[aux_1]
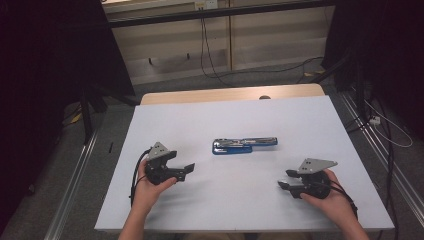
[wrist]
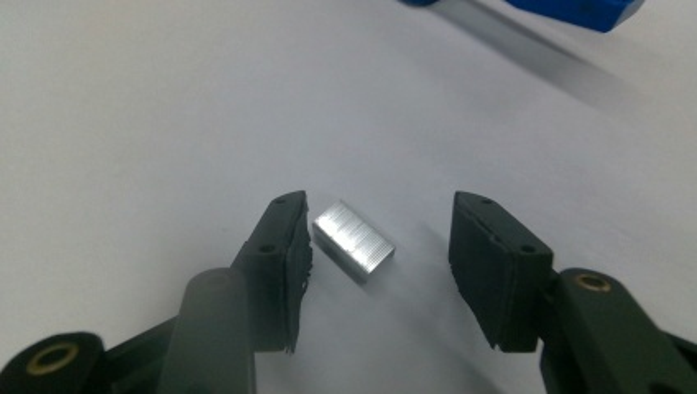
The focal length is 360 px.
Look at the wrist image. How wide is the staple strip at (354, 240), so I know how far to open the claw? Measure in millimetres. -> 16 mm.
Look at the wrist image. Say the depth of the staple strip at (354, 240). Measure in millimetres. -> 111 mm.
